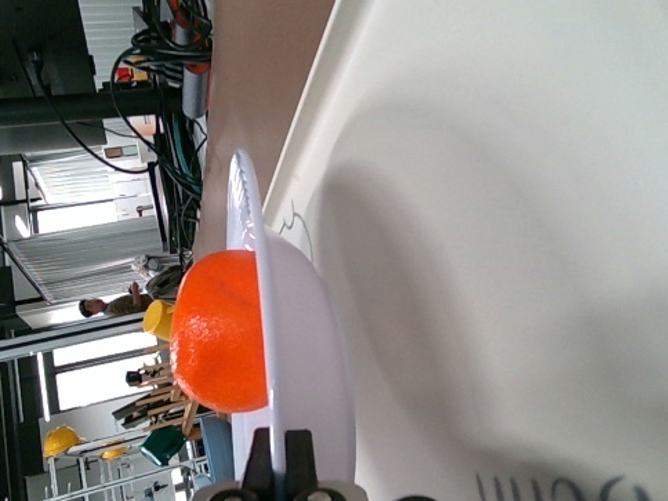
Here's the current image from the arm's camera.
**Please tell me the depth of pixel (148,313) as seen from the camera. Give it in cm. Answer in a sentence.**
Pixel (148,313) has a depth from the camera of 100.4 centimeters.

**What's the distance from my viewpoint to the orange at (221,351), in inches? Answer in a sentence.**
Seen from the camera, the orange at (221,351) lies at a depth of 7.8 inches.

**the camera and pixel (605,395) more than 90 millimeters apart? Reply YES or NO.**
YES

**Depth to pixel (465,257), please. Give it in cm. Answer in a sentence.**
From where the picture was taken, pixel (465,257) is about 17.4 centimeters away.

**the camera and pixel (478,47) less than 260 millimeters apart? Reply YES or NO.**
YES

